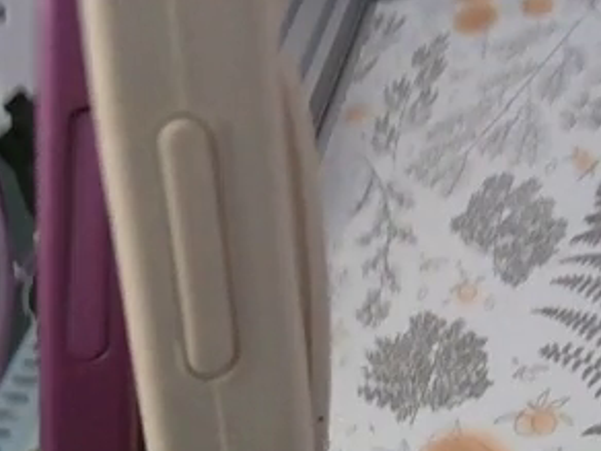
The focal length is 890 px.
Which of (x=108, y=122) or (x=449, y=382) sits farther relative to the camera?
(x=449, y=382)

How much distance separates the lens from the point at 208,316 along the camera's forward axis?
0.060 metres

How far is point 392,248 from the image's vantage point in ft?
1.559

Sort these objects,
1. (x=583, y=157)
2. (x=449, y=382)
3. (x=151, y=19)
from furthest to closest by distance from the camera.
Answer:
1. (x=583, y=157)
2. (x=449, y=382)
3. (x=151, y=19)

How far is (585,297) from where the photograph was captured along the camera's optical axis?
411 mm

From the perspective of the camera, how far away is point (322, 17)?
0.633 meters

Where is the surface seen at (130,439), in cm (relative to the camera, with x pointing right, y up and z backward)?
(-1.4, -1.7, -7.0)

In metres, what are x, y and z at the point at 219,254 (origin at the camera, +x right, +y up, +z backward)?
(-0.005, -0.002, -0.059)

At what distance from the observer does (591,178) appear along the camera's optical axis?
0.456 m

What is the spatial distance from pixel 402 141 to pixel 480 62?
7.4 centimetres

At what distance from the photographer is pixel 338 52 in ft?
1.975

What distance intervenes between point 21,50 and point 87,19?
0.359 m

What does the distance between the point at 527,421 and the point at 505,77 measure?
0.752 ft

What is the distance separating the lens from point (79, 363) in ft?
0.228

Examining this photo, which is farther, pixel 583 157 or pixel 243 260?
pixel 583 157

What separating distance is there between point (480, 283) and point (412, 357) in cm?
5.2

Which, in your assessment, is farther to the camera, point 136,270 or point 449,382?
point 449,382

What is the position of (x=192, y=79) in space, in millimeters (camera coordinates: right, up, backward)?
(-7, 9, -55)

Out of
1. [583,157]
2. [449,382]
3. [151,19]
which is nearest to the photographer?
[151,19]

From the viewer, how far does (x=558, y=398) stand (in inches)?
15.11

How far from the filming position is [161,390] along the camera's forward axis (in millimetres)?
62

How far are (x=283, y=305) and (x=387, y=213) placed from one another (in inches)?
17.14
